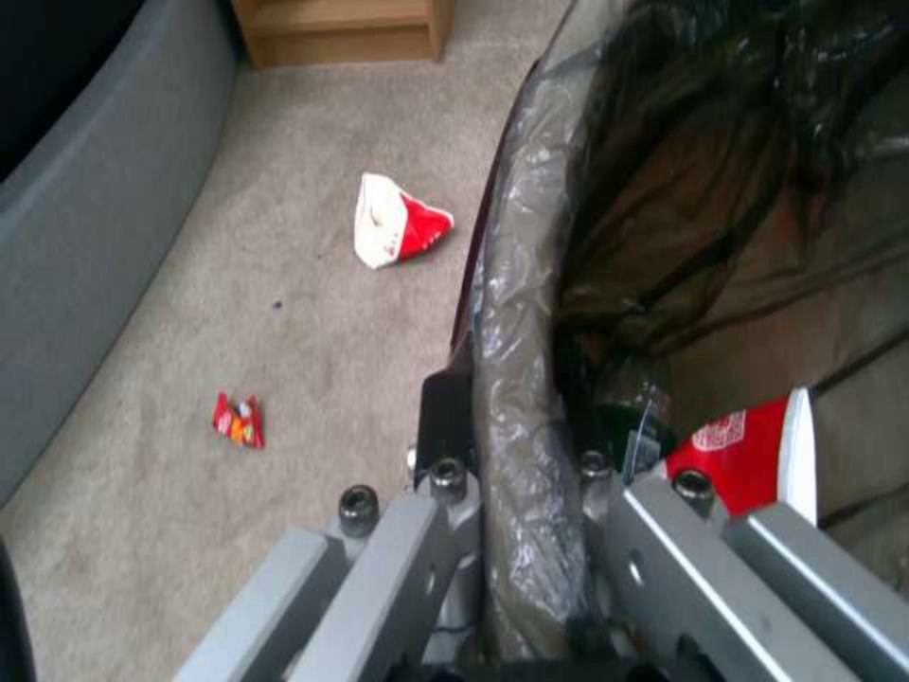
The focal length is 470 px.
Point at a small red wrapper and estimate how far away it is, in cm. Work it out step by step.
Pixel: (240, 421)
Edges: (213, 419), (263, 423)
Size in pixels = sqrt((263 - 213)^2 + (423 - 419)^2) = 50 px
Real size ≈ 6.7 cm
Depth = focal length * real size / size in pixels = 470 * 6.7 / 50 = 63.0 cm
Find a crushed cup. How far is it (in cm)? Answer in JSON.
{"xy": [393, 233], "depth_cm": 69.0}
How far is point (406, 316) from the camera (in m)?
0.66
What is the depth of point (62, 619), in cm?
50.6
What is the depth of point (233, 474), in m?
0.58
